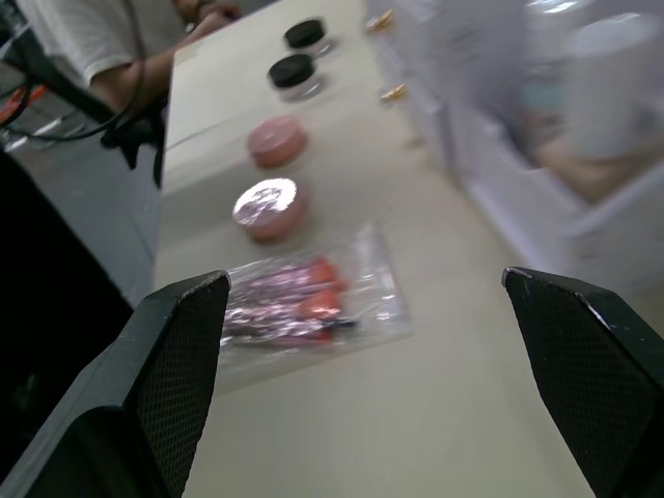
The Euclidean distance from the surface at <476, 74> to the surface at <614, 151> measures 10cm.
Relative to the camera, the pouch at <300, 302> sits at a depth of 25cm.
Looking through the camera, the surface at <606, 463> is about 7cm away.
